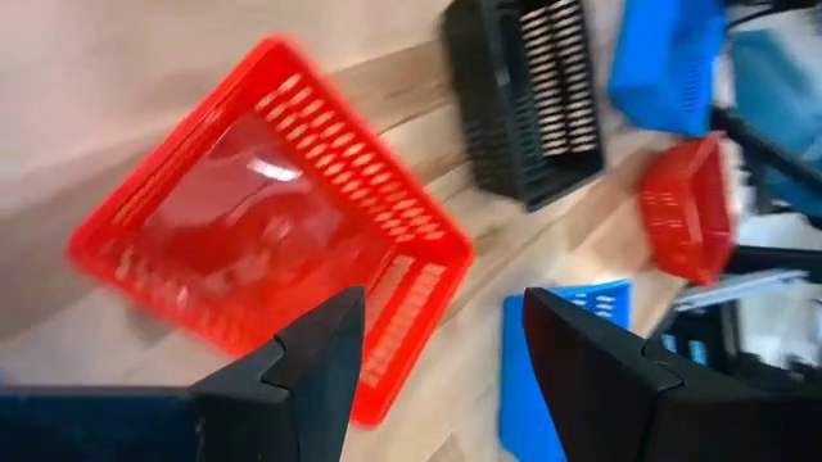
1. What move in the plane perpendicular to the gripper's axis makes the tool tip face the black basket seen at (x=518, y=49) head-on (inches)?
3.0 right, then 3.3 up
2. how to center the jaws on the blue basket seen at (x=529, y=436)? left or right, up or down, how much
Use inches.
3.2 right, then 8.1 down
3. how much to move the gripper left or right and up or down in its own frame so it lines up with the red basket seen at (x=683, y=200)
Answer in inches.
11.2 right, then 2.5 down
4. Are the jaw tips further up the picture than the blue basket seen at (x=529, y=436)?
yes
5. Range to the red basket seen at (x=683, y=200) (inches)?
17.8
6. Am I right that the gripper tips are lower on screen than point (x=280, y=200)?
yes
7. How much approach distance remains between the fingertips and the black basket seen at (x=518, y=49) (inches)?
11.0
